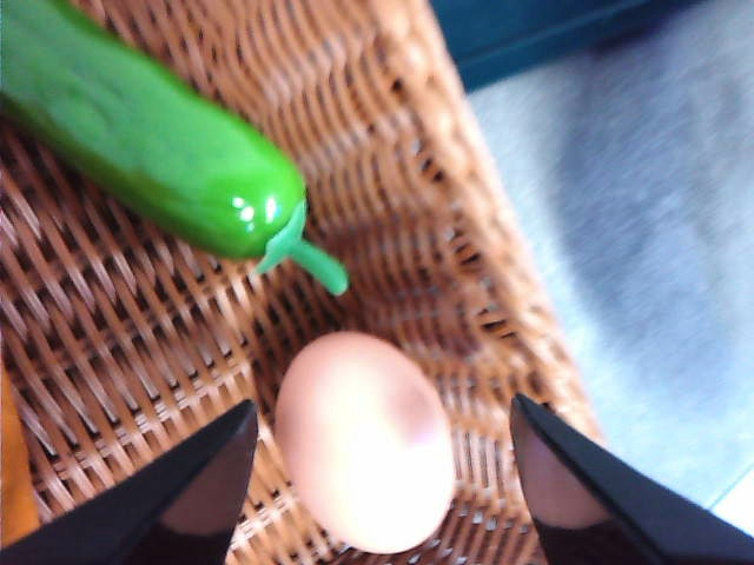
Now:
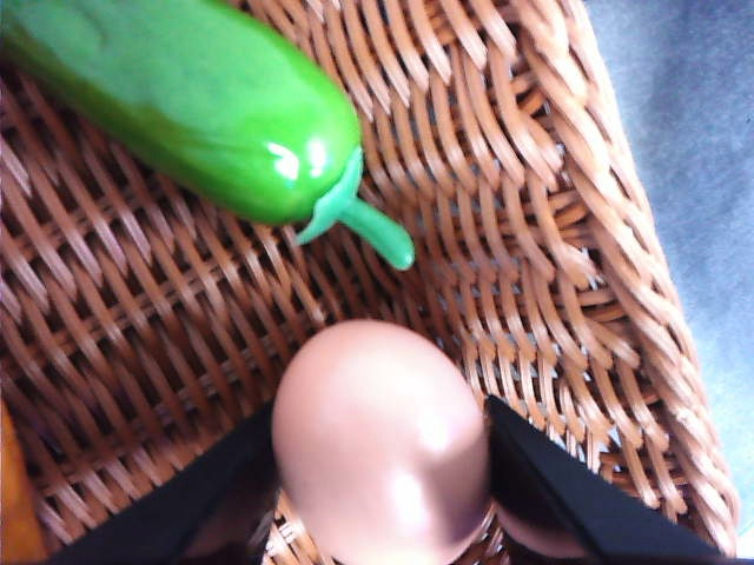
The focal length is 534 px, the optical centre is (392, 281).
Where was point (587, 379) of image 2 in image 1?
[492, 386]
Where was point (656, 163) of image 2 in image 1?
[568, 213]
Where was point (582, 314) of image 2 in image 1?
[483, 332]
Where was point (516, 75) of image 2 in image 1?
[420, 153]
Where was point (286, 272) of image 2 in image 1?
[249, 302]
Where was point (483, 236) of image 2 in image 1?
[406, 270]
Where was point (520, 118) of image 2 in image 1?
[424, 183]
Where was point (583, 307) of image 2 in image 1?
[483, 326]
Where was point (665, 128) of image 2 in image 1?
[574, 184]
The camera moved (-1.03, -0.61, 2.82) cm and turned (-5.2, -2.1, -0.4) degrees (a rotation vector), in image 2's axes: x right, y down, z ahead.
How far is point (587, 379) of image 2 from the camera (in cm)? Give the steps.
Same point in image 1: (492, 386)
Lens distortion: small
Corrected for the turn = (492, 386) rotated by (5.2, 2.1, 0.4) degrees = (510, 338)
Disparity in x = 510 - 587 = -77 px
Pixels from centre = 510 - 392 = 118 px
Depth = (focal length * move right - pixels from centre * move ahead) / disparity = (534 * (-1.03) - 118 * 2.82) / (-77) = (-550.02 - 332.76) / (-77) = -882.78 / (-77) = 11.5 cm
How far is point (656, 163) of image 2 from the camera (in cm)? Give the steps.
Same point in image 1: (568, 213)
Lens distortion: small
Corrected for the turn = (568, 213) rotated by (5.2, 2.1, 0.4) degrees = (594, 163)
Disparity in x = 594 - 656 = -62 px
Pixels from centre = 594 - 392 = 202 px
Depth = (focal length * move right - pixels from centre * move ahead) / disparity = (534 * (-1.03) - 202 * 2.82) / (-62) = (-550.02 - 569.64) / (-62) = -1119.66 / (-62) = 18.1 cm
